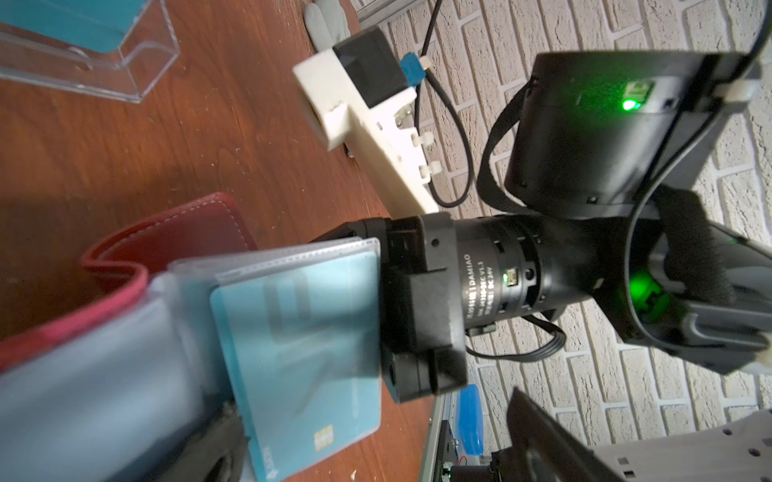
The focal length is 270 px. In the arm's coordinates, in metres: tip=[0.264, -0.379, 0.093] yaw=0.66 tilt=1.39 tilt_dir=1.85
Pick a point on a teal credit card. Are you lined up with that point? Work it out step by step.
Teal credit card: at (296, 320)
Spot straight below the gripper: (223, 425)
Error right in the picture ~ -0.036 m (measured parallel to the ground, though from here the point appears right of the landing spot)
Error up in the picture ~ 0.018 m
Picture right, in the arm's axes = (cos(yaw), sin(yaw)) = (cos(0.66), sin(0.66)) = (0.790, 0.613)
Picture up, in the arm's axes = (-sin(yaw), cos(yaw)) = (-0.613, 0.790)
Move = error right * picture right + error up * picture up = -0.036 * (0.790, 0.613) + 0.018 * (-0.613, 0.790) = (-0.039, -0.008) m
New position = tip + move = (0.264, -0.379) + (-0.039, -0.008) = (0.225, -0.387) m
Length of the move = sqrt((-0.039)**2 + (-0.008)**2) = 0.040 m
Lined up (within 0.02 m)? 0.040 >= 0.02, so no
